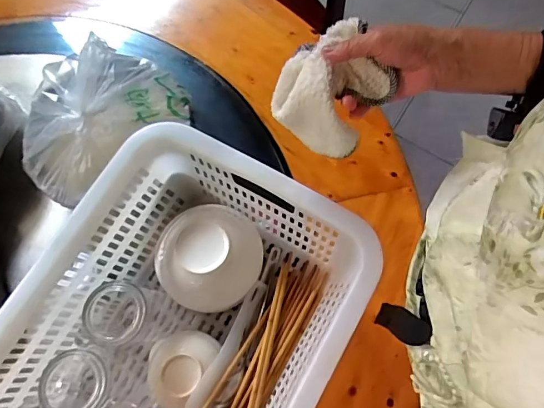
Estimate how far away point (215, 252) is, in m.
0.593
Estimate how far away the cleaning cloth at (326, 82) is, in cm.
47.0
